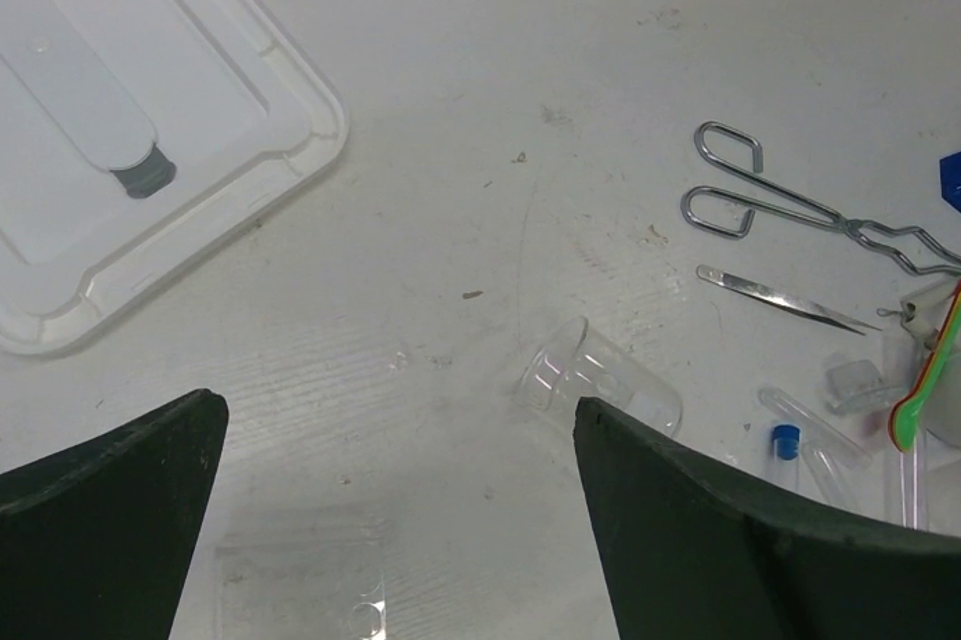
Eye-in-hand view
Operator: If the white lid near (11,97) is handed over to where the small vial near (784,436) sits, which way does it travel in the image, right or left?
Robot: right
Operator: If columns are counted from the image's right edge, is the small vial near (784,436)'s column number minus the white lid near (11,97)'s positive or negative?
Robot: negative
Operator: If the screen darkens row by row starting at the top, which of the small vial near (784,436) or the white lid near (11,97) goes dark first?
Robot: the white lid
